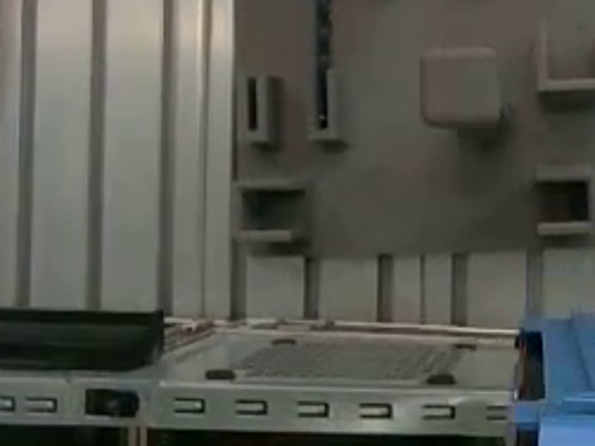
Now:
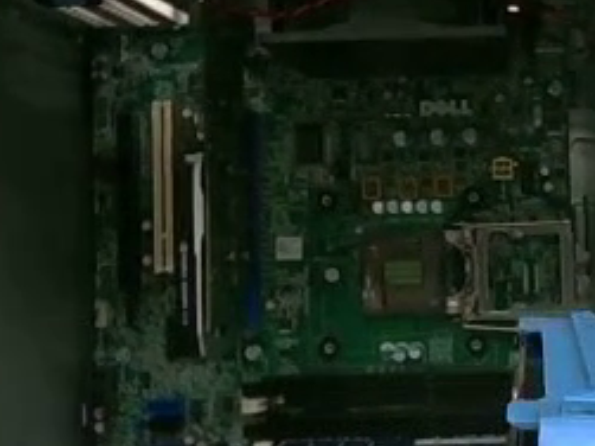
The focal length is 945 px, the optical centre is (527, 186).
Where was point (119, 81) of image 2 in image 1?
hidden
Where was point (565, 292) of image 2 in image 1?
out of view
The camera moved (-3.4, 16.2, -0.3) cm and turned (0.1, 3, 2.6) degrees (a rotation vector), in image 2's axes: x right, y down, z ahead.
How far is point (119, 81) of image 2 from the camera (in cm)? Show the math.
Same point in image 1: hidden, so can't triangulate
Depth by eye: about 47.7 cm
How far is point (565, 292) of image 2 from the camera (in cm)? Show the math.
Same point in image 1: out of view, so can't triangulate
Depth by eye: about 45.9 cm
